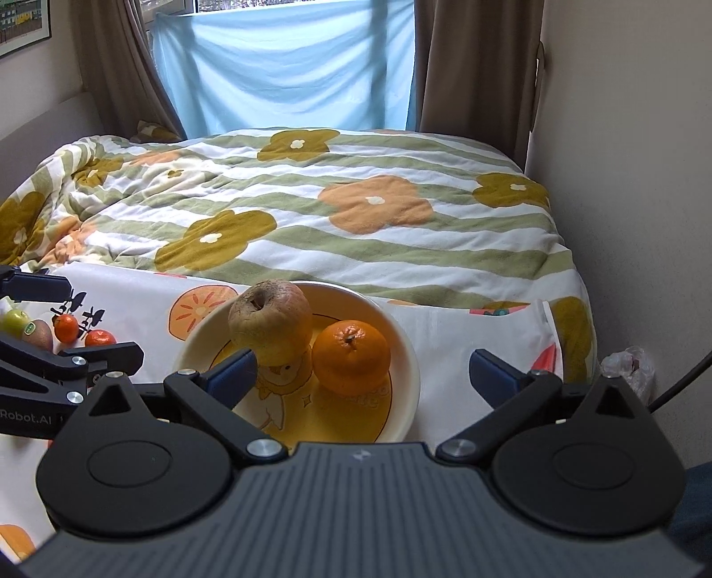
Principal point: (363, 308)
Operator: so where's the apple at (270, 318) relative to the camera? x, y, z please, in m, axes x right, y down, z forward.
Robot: (-0.067, 0.030, 0.239)
